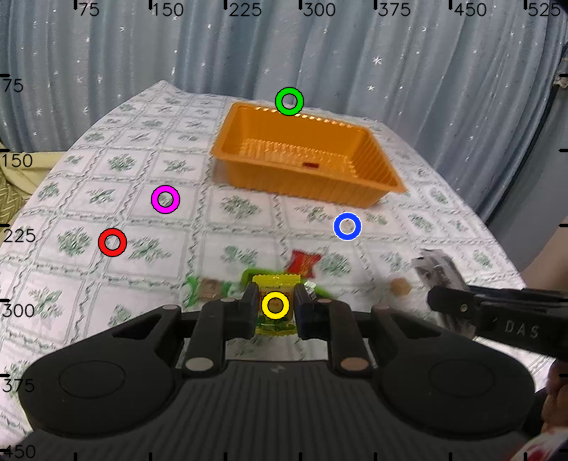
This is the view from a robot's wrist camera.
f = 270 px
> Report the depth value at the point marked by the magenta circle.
32.7cm
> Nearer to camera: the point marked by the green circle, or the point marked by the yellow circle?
the point marked by the yellow circle
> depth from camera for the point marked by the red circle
25.6cm
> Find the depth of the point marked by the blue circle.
35.9cm
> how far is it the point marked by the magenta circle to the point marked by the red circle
9.7cm
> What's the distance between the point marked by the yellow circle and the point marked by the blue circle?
24.4cm
